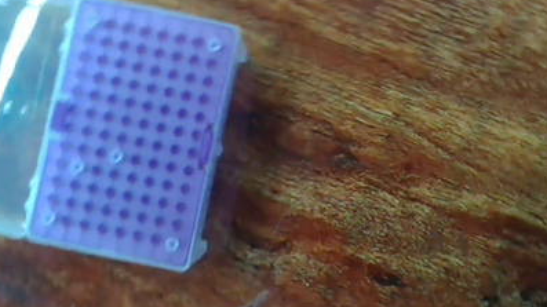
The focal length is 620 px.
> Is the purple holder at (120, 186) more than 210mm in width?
no
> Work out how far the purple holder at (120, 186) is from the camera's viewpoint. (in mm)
304mm
